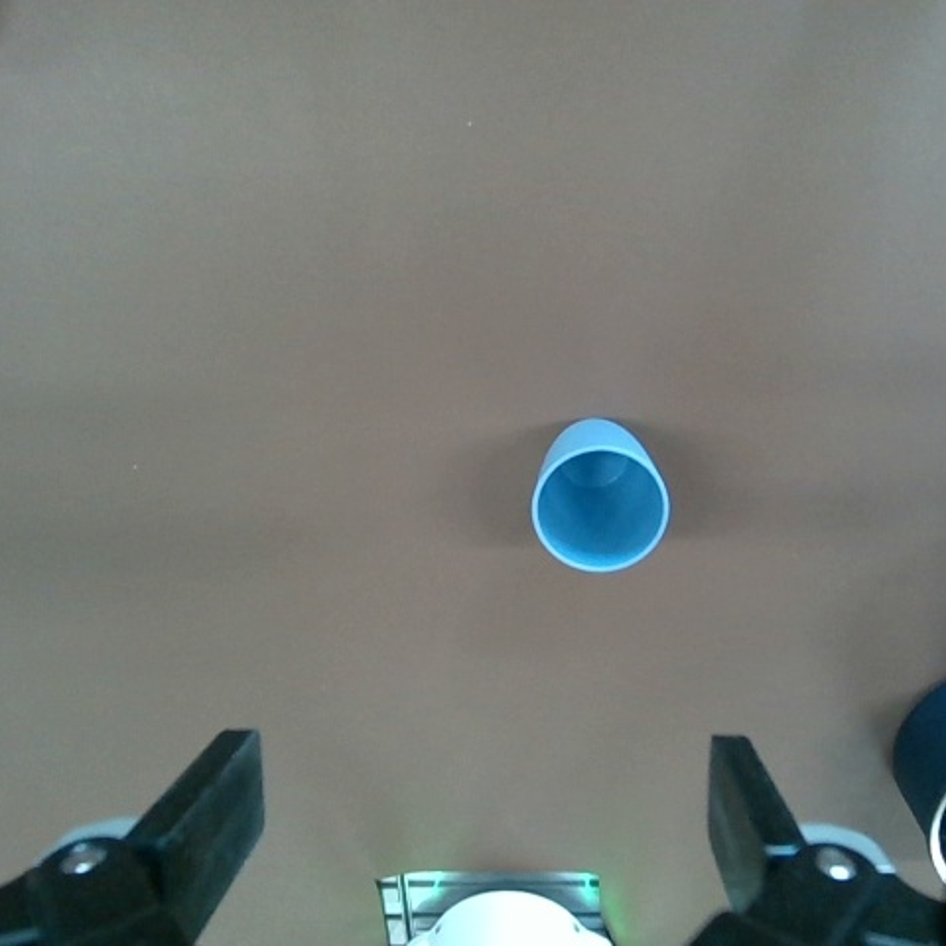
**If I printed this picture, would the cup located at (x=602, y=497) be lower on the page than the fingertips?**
No.

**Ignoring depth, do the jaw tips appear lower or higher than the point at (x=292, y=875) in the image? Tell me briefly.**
In the image, the jaw tips appear higher than the point at (x=292, y=875).

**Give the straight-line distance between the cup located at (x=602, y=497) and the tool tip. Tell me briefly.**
Looks like 37.0 cm.

